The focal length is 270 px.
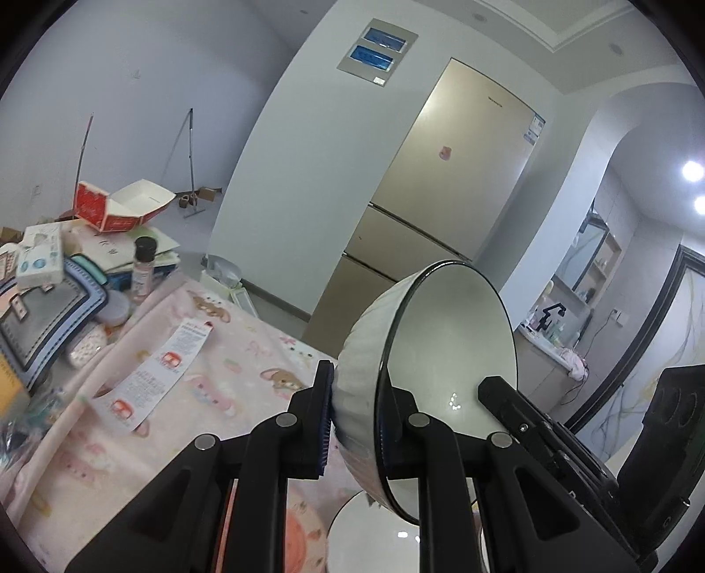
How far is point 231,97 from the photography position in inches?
90.63

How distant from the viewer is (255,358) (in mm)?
403

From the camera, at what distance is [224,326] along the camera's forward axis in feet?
1.394

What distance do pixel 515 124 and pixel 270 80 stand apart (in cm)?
333.6

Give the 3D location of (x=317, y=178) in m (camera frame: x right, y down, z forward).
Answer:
(-0.216, -0.740, 1.561)

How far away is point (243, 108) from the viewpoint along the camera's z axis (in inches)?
103.13

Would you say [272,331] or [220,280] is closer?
[272,331]

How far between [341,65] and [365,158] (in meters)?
0.678

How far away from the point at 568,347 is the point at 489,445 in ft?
7.422

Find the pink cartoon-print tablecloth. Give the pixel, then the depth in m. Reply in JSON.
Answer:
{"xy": [247, 353], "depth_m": 0.404}

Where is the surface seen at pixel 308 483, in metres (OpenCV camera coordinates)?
(-0.052, 0.220, 0.263)

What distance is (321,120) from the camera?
1.405 metres

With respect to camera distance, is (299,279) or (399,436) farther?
(299,279)

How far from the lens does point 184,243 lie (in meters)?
1.947

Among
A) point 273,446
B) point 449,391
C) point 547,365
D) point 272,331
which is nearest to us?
point 273,446

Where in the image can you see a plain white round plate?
(375, 542)

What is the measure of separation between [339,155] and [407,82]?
662 mm

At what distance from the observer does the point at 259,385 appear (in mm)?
363

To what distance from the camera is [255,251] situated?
179.4cm
